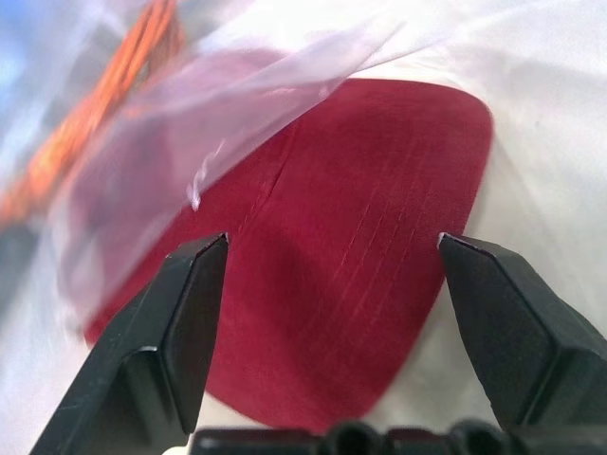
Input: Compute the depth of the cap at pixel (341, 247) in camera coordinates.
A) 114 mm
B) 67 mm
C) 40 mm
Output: A)
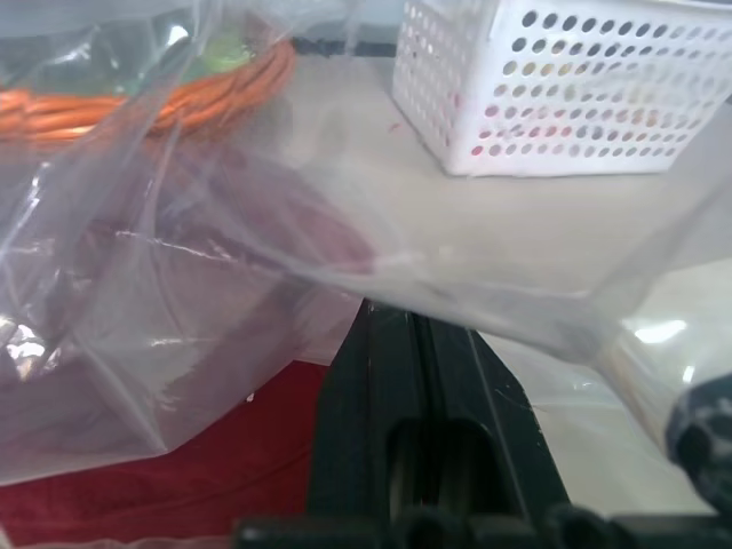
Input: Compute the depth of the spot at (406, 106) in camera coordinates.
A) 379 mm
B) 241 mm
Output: A)
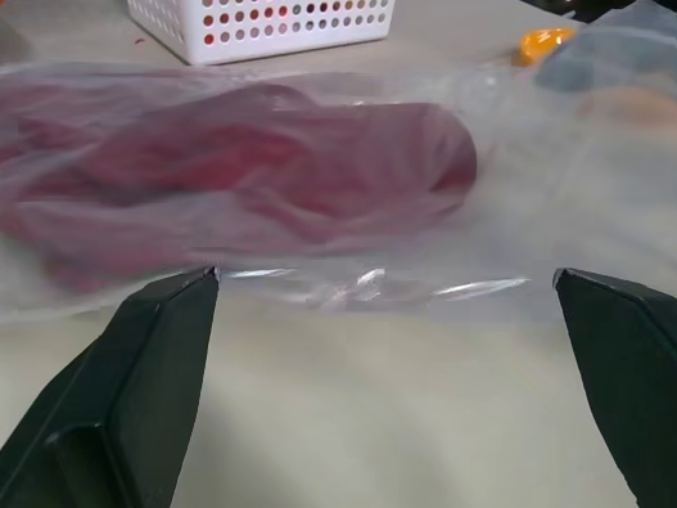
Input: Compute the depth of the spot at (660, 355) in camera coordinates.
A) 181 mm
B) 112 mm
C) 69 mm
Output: C)
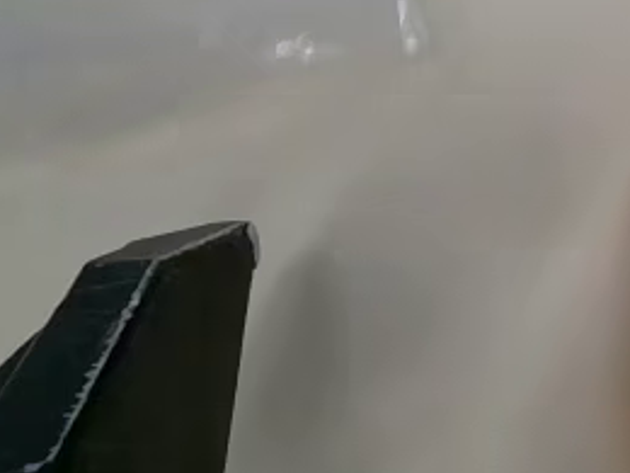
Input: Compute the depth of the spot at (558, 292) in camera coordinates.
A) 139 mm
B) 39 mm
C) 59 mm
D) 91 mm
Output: A)
